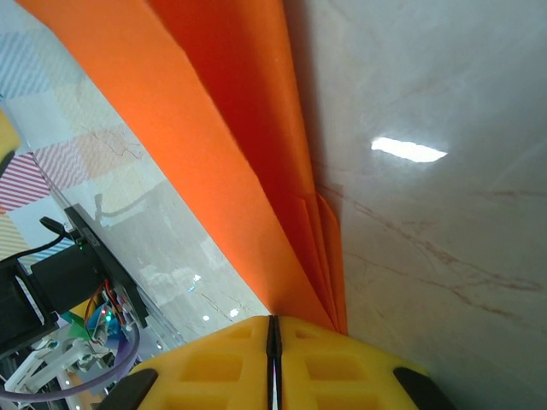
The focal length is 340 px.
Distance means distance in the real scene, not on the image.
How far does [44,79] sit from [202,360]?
0.210m

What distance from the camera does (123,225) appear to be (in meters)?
0.220

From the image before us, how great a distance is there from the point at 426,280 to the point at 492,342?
0.012 m

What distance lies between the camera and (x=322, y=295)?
0.235 feet

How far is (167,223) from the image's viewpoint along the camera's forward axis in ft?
0.466

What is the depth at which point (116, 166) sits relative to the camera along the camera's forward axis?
0.163 metres

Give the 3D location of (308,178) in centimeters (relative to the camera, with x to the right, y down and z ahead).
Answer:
(0.7, -0.5, 5.9)

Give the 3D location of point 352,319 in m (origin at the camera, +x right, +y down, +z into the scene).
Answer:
(0.018, 0.024, 0.072)

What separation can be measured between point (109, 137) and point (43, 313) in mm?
276

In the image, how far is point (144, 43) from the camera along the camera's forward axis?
7.1cm

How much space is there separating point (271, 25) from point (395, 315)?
0.053m

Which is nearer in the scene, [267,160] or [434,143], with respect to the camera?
[434,143]

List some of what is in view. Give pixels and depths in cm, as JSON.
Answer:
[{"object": "layered creases", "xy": [320, 256], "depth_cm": 6.6}]

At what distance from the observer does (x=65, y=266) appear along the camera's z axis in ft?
1.149

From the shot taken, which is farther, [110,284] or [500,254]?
[110,284]

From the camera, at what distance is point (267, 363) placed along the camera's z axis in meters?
0.065

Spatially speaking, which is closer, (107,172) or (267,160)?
(267,160)

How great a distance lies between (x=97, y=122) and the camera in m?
0.153
